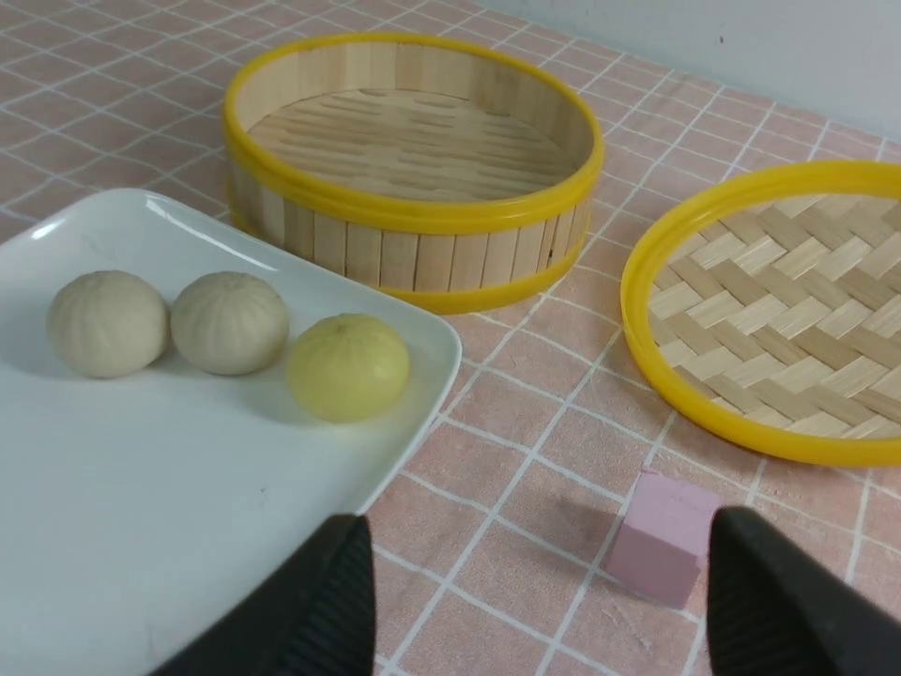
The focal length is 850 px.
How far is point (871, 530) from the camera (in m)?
0.39
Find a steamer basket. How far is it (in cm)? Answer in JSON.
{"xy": [418, 146], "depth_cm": 55.8}
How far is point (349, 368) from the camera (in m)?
0.37
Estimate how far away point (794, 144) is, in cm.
69.6
